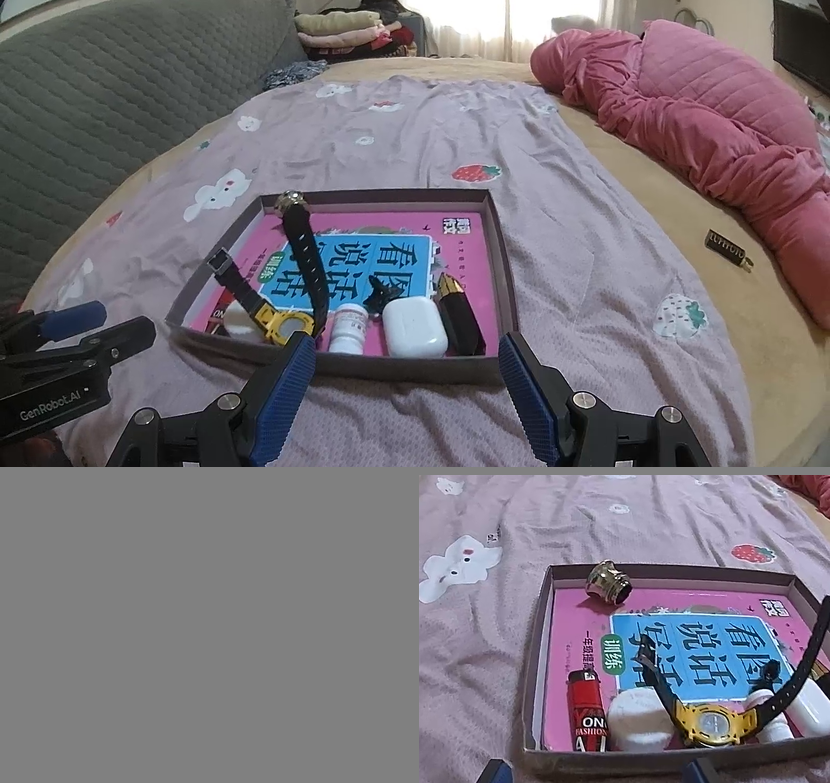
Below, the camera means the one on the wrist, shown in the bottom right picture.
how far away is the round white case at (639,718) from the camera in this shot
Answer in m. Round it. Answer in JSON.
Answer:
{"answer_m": 0.23}
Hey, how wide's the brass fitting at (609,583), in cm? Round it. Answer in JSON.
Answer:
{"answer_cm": 4}
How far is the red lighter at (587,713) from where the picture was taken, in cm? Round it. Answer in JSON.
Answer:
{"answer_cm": 24}
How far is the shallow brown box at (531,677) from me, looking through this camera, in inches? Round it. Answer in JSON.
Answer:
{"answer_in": 10}
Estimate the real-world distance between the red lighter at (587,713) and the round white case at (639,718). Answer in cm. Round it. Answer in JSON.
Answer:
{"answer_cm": 4}
